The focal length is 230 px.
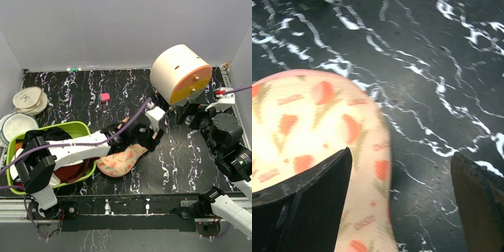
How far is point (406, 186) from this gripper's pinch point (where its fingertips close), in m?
0.129

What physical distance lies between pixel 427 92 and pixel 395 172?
106 millimetres

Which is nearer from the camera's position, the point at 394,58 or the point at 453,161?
the point at 453,161

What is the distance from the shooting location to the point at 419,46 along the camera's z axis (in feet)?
0.928

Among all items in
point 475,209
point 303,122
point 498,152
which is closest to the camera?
point 475,209

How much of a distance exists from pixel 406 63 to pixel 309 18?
0.133 meters

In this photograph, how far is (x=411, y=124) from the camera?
27.3cm

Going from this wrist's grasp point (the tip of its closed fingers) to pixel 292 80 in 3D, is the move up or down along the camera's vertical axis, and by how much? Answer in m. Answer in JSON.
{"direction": "up", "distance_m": 0.066}

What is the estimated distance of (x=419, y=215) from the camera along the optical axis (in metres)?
0.261

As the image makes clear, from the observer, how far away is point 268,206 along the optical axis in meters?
0.065

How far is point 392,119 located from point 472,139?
0.101 meters

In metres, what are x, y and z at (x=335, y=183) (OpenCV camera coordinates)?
(-0.021, 0.030, 0.119)

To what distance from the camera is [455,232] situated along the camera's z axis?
0.845 feet

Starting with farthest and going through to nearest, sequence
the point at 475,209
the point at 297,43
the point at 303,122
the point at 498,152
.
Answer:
the point at 297,43 → the point at 498,152 → the point at 303,122 → the point at 475,209

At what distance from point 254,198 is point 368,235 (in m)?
0.165

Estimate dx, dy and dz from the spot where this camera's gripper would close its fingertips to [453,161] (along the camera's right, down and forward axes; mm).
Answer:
(32, 1, -14)

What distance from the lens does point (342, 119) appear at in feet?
0.750

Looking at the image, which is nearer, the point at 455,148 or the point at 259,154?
the point at 259,154

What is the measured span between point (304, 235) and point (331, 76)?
0.190 meters

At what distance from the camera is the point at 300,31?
0.289 metres

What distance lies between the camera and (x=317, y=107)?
23.0cm

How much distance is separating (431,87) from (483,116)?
2.91 inches

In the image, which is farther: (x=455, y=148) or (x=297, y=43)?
(x=297, y=43)

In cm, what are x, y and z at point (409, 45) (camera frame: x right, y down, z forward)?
(4.0, -10.1, 28.3)

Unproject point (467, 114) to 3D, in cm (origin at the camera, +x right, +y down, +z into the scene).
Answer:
(11.2, -1.5, 27.2)

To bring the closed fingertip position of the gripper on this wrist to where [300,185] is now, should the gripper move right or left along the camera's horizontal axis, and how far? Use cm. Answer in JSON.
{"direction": "left", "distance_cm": 4.4}

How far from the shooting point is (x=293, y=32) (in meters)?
0.290
